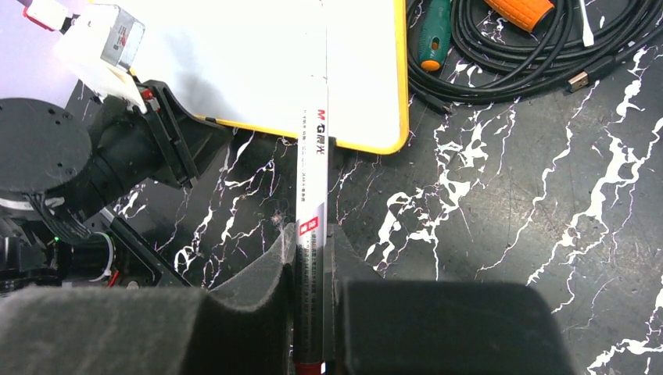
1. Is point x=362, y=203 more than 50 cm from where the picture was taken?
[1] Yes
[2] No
[2] No
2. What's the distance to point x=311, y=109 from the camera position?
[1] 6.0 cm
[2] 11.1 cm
[2] 11.1 cm
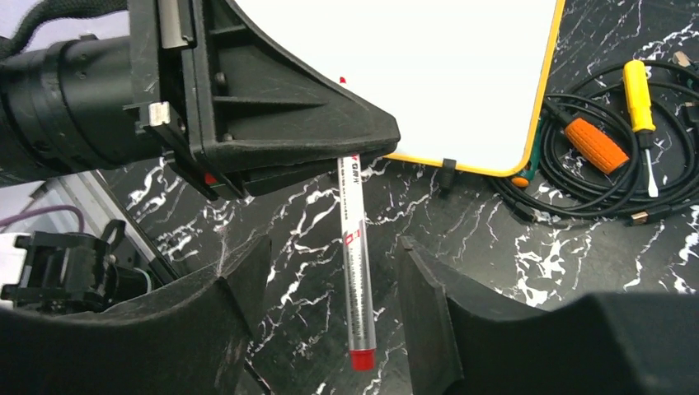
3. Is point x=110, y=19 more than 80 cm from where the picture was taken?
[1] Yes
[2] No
[2] No
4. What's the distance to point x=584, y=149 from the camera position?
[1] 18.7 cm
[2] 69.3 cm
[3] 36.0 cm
[3] 36.0 cm
